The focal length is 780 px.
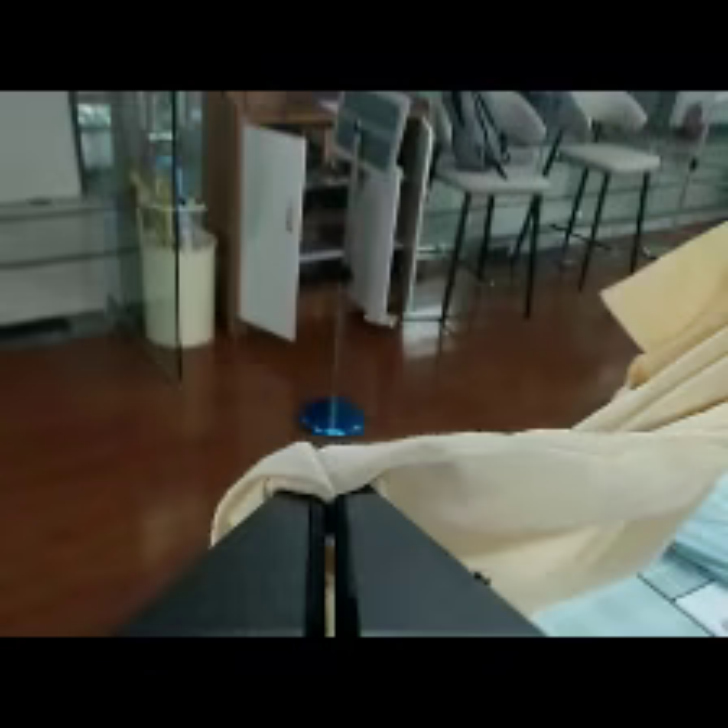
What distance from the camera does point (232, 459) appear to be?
233.5 cm

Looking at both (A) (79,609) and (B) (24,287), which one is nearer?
(A) (79,609)

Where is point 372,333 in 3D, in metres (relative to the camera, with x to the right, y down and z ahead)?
(0.135, -0.178, 3.184)

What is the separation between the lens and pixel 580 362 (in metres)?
3.136

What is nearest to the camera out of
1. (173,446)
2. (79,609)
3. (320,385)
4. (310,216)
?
(79,609)

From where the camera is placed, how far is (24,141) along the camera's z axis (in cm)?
260.6

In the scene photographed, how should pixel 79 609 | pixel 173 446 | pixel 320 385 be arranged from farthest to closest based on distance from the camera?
1. pixel 320 385
2. pixel 173 446
3. pixel 79 609

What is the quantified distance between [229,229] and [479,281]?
1.373 meters

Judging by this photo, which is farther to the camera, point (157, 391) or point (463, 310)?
point (463, 310)

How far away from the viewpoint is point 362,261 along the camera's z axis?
3.272m

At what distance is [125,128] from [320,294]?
111.5cm

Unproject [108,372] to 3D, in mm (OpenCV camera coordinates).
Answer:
(-803, -16, 2726)

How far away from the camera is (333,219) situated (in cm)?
336.2

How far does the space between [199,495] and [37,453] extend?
1.682ft

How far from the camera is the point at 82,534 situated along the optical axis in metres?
1.998

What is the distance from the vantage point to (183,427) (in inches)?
97.14

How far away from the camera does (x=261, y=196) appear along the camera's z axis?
9.317 feet

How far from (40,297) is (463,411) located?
161.6 cm

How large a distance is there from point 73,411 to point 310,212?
1.343 m

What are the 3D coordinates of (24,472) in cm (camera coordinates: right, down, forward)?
(-88.3, 27.0, 219.0)

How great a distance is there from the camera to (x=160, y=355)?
2.831 metres

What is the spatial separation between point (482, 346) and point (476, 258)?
2.829 feet
